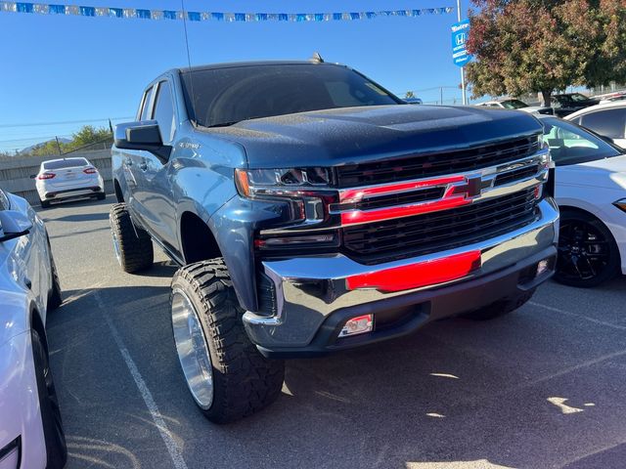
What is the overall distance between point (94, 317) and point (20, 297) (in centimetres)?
242

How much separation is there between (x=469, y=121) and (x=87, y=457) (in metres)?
2.58

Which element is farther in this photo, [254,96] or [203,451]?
[254,96]

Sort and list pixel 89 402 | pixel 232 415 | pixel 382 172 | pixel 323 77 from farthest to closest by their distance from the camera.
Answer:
pixel 323 77 > pixel 89 402 > pixel 232 415 > pixel 382 172

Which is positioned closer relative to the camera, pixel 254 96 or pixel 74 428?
pixel 74 428

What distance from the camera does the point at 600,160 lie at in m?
4.67

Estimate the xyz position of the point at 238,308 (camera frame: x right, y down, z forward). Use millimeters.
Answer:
(-368, 363, 2490)

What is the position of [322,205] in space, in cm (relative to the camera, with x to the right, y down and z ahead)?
(4, -12, 217)

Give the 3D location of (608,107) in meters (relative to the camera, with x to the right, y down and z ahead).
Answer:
(3.63, -1.55, 6.21)

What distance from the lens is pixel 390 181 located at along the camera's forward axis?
2.21 meters

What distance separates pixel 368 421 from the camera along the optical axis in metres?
2.70

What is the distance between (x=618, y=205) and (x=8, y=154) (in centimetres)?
2457

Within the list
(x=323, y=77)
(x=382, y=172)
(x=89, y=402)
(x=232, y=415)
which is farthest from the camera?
(x=323, y=77)

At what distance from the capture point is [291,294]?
213cm

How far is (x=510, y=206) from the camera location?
2.69m

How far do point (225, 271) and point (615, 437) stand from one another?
206 centimetres

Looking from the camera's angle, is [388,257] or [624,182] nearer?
[388,257]

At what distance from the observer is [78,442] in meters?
2.76

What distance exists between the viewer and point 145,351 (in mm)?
3830

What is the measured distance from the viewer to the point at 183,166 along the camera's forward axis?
302 cm

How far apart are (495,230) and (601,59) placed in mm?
16183

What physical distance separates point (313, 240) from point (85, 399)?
2041 millimetres

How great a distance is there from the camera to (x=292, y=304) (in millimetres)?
2145
